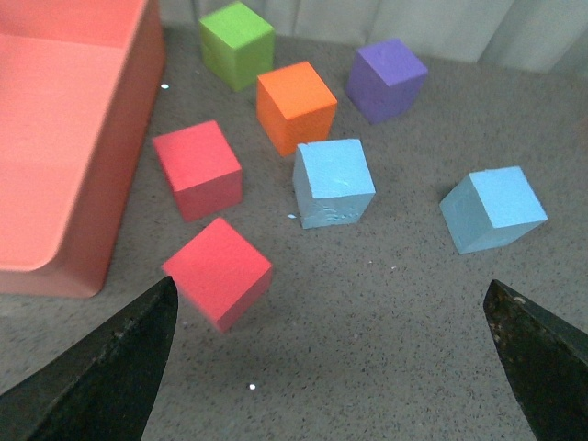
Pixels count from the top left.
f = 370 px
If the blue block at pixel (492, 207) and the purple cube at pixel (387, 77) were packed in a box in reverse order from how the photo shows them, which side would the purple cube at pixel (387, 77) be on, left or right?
right
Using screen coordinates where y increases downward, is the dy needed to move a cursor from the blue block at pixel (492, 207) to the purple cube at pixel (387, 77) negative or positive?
negative
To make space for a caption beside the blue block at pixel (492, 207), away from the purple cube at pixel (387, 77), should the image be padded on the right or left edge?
right
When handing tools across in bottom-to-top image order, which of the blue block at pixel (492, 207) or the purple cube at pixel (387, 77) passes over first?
the blue block
